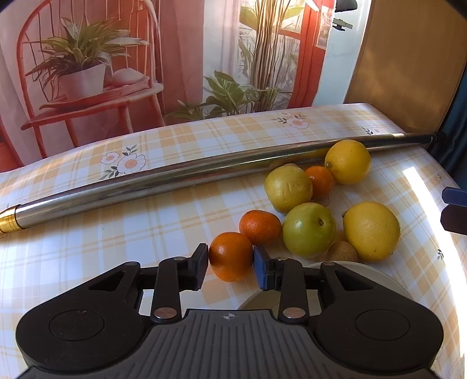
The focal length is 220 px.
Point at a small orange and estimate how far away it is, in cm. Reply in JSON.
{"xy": [231, 250], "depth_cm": 14.3}
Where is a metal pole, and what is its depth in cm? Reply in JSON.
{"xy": [180, 175], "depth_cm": 21.5}
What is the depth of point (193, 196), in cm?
22.4
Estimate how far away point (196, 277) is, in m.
0.103
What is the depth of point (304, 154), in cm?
24.5
